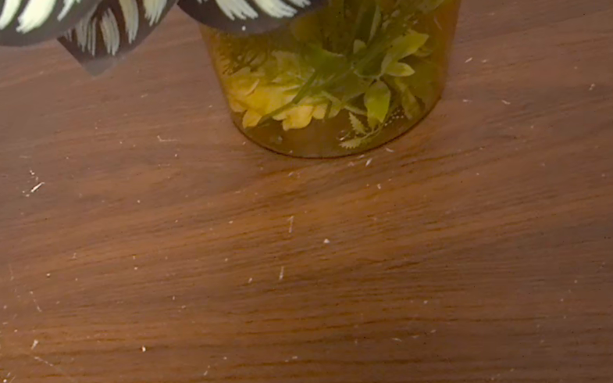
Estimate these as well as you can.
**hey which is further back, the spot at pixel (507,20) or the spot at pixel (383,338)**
The spot at pixel (507,20)

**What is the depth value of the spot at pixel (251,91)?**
Approx. 12.1 inches

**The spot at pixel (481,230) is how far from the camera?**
Approx. 11.9 inches

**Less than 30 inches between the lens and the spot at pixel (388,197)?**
Yes

